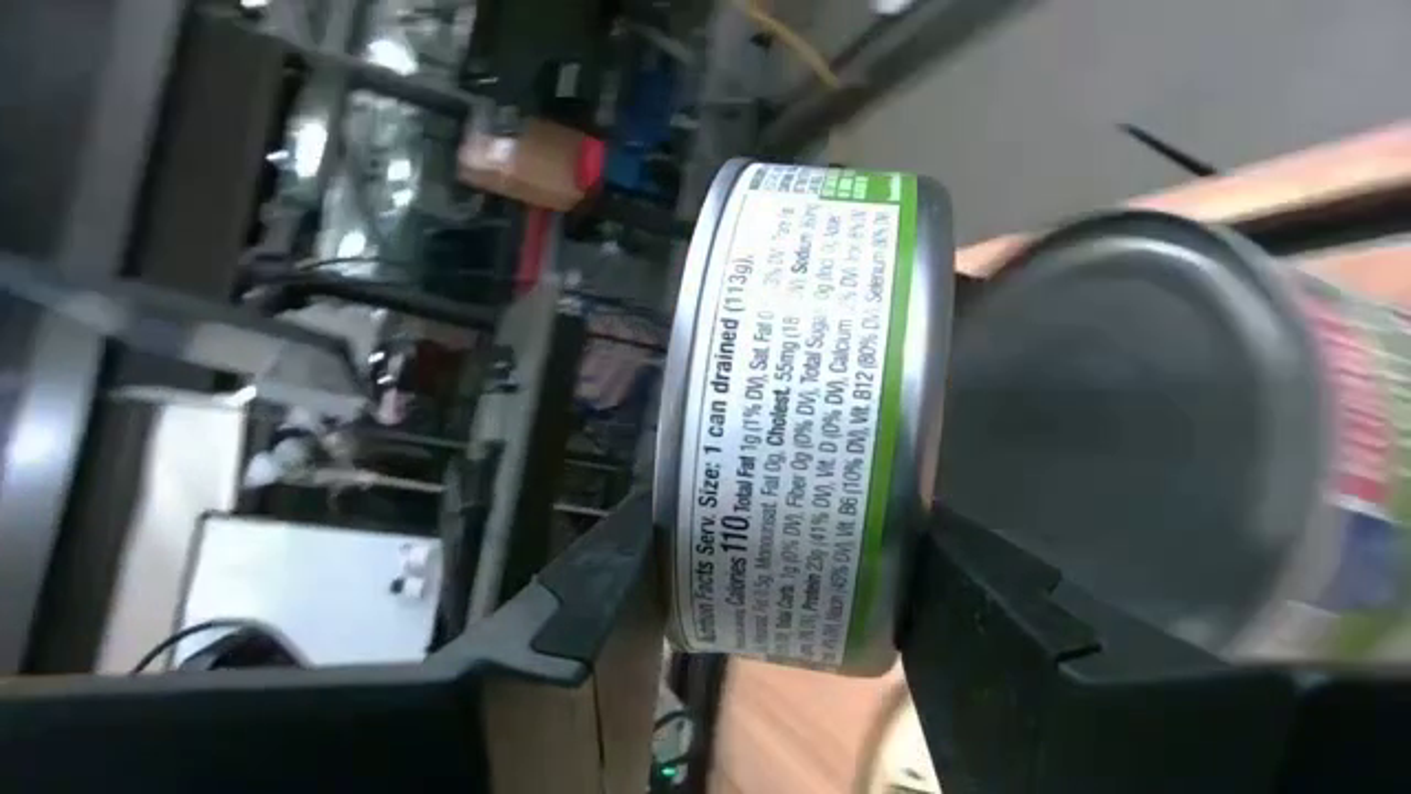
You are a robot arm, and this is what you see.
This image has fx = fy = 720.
[request] How far is the green-labelled tuna tin near (810,331) from where the picture was taken? Use a full sentence.
[reply] The green-labelled tuna tin near (810,331) has a depth from the camera of 8.7 cm.
[request] What is the true length of the green-labelled tuna tin near (810,331), not its size in pixels? Use a full sentence.
[reply] In the real world, the longest dimension of the green-labelled tuna tin near (810,331) is about 6.7 cm.
[request] Is the green-labelled tuna tin near (810,331)'s width under 6 cm? (yes/no)
[reply] yes
